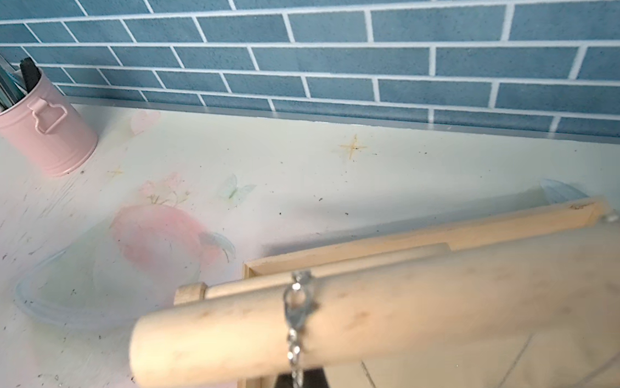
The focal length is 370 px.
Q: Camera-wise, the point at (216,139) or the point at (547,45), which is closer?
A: the point at (547,45)
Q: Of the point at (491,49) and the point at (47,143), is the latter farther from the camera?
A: yep
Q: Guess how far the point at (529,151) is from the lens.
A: 39 cm
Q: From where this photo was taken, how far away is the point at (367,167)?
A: 42 cm
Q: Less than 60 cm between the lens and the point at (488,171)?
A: yep
